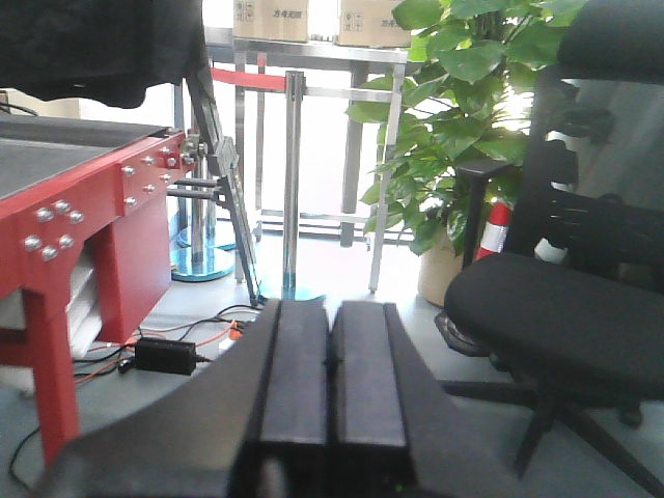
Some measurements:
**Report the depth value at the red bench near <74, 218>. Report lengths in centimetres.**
Looks like 69.4 centimetres.

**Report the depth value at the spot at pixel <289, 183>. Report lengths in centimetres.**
Looks like 185.3 centimetres.

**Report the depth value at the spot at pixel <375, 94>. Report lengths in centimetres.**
Looks like 179.5 centimetres.

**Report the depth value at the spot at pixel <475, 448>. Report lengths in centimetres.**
Looks like 7.1 centimetres.

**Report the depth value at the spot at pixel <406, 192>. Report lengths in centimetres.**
Looks like 170.7 centimetres.

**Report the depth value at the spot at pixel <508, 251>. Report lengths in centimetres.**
Looks like 142.5 centimetres.

